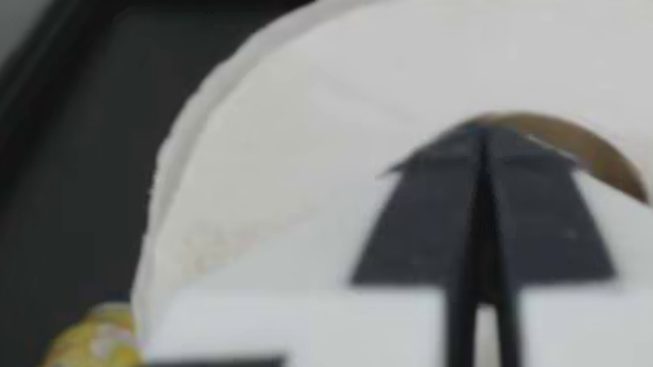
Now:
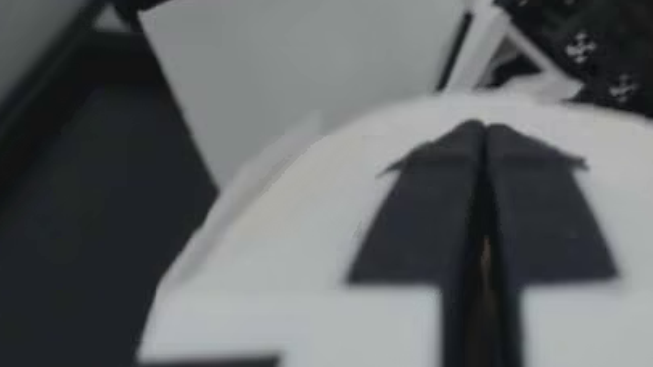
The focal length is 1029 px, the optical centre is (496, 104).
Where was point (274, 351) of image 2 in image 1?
on the gripper
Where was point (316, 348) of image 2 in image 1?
on the gripper
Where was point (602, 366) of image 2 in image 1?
on the gripper
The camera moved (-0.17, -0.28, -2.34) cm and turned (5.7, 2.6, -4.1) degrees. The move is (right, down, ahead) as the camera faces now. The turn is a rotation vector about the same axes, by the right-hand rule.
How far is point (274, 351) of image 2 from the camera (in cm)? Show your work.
Match in image 1: it moves with the camera, so can't triangulate
Depth ≈ 6.3 cm
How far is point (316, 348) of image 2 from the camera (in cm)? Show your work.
Match in image 1: it moves with the camera, so can't triangulate
Depth ≈ 6.4 cm
